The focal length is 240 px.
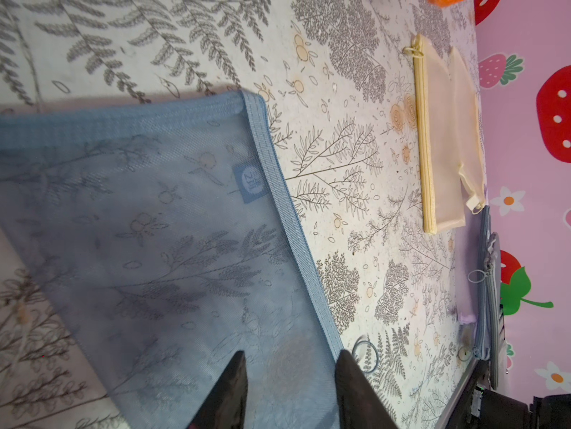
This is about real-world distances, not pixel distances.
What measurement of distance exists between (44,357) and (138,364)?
3.0 cm

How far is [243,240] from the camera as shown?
0.450 ft

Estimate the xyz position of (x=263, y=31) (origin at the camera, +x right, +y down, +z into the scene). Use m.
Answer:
(-0.014, -0.108, 0.156)

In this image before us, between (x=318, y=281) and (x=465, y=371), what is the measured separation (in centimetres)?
38.0

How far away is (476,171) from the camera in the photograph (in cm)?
35.4

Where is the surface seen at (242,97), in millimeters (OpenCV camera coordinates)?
(-23, -59, 133)

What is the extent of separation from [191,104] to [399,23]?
0.29 m

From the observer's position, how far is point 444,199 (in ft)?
1.02

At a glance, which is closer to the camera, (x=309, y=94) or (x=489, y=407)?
(x=309, y=94)

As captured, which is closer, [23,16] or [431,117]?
[23,16]

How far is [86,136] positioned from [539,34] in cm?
76.6

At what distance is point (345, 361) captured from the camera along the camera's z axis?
8.4 cm

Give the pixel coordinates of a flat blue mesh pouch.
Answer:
(146, 222)

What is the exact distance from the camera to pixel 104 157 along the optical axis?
0.10m

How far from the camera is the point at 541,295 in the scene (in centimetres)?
48.7

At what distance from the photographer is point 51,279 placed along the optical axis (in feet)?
0.29

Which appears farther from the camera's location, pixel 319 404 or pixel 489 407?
pixel 489 407

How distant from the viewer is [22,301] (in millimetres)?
85
